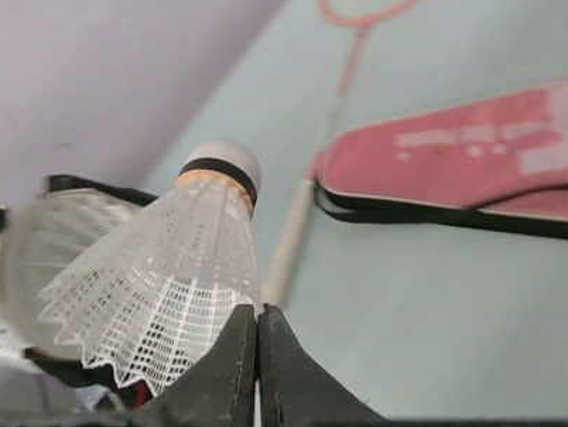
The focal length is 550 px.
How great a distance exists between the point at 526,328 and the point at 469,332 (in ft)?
0.156

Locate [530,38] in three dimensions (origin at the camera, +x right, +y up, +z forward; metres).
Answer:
(0.269, 0.190, 0.622)

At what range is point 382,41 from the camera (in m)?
0.750

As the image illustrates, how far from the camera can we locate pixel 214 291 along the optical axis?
0.158 metres

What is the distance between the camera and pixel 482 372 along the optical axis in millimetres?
474

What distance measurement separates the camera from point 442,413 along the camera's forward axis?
1.554ft

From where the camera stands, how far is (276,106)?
80.6 cm

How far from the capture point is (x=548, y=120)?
1.785 ft

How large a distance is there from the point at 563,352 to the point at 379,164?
0.902 feet

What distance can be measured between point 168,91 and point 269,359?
873 mm

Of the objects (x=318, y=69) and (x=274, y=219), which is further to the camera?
(x=318, y=69)

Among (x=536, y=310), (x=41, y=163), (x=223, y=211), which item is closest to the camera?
(x=223, y=211)

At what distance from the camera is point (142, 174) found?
949mm

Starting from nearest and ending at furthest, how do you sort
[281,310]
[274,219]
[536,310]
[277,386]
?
[277,386] < [536,310] < [281,310] < [274,219]

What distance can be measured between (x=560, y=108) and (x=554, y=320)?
8.27 inches

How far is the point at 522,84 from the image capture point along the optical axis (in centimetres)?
59.8

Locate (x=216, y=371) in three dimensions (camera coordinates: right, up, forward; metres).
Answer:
(-0.011, -0.027, 0.092)

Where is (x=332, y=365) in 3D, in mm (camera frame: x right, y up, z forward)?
(49, -154, 554)

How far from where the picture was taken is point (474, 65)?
2.116 ft

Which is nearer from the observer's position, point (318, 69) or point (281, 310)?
point (281, 310)

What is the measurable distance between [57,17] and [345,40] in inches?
15.91

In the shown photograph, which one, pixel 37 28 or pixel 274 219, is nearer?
pixel 274 219

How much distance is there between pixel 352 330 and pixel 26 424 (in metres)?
0.546
